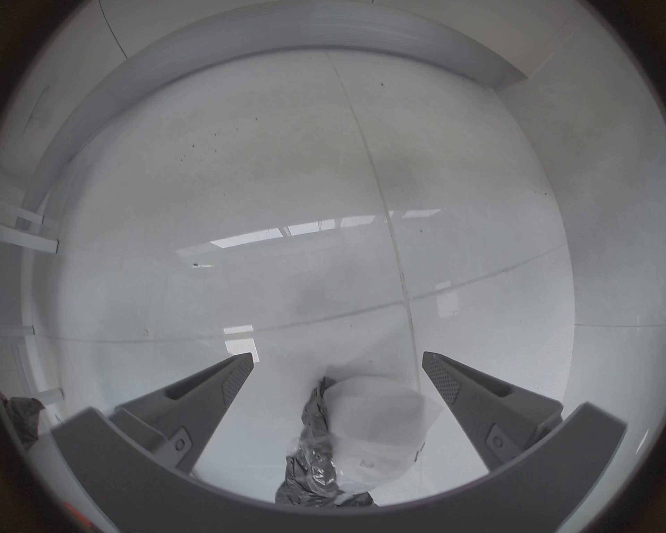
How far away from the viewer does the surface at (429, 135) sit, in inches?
7 inches
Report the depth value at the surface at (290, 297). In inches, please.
6 inches
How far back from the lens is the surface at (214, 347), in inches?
5 inches
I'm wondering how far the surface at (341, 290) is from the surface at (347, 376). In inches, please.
3 inches
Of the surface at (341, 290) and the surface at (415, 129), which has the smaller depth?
The surface at (341, 290)
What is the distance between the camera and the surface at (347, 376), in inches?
6 inches
